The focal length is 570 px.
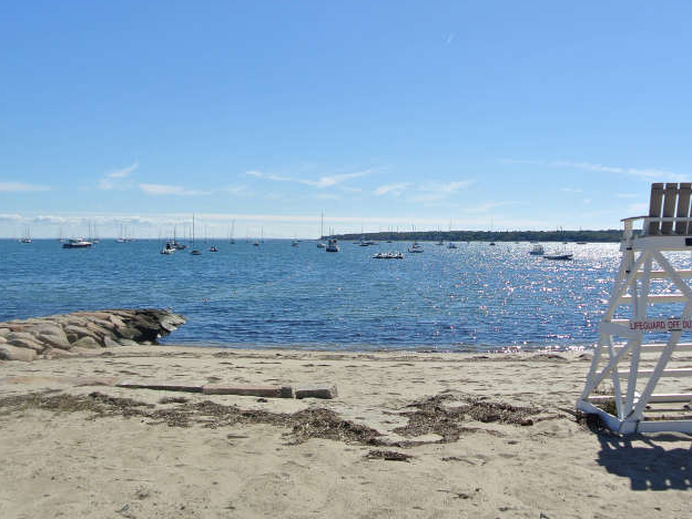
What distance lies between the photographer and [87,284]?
182 feet

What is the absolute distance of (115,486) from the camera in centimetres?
593

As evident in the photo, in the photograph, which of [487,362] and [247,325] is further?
[247,325]

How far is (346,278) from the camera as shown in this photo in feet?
211

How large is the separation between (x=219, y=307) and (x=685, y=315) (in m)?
32.2

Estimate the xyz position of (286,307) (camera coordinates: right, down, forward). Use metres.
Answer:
(-3.72, 3.06, 36.40)

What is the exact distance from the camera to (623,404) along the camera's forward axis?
7.39 metres

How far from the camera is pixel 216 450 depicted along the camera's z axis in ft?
22.7

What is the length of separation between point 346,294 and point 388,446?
126 ft

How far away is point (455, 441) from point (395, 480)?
1.53 m

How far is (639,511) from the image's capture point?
16.7 feet

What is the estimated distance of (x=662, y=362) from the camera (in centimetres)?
685

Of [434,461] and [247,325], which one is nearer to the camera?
[434,461]

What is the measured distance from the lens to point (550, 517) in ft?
16.5

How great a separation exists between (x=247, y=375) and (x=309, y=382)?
71.7 inches

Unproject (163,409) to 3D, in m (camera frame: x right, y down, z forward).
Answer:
(-2.72, 2.25, 8.78)

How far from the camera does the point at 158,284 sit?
56919 mm

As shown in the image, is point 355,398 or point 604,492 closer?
point 604,492

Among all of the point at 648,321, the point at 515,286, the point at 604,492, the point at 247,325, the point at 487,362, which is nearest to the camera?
the point at 604,492

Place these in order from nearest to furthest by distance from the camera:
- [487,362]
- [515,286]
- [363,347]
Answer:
[487,362]
[363,347]
[515,286]

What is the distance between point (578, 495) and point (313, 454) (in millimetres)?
2927

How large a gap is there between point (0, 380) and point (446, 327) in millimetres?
20823

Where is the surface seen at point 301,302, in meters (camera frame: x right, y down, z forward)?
(-3.06, 2.96, 39.61)
